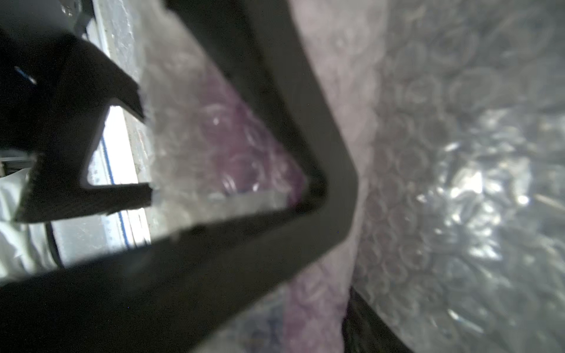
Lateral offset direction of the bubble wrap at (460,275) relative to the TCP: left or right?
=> right
